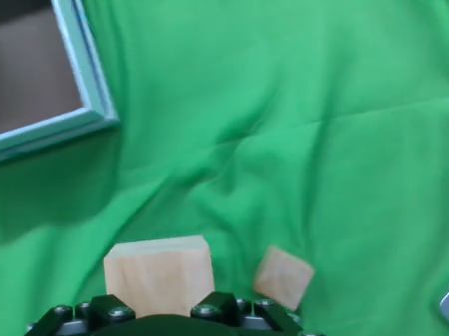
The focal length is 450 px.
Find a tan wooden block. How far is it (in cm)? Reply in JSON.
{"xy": [283, 273], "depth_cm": 30.9}
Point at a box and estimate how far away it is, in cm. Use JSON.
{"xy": [29, 100], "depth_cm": 33.6}
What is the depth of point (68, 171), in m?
0.339
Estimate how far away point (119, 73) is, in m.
0.337
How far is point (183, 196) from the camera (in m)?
0.336
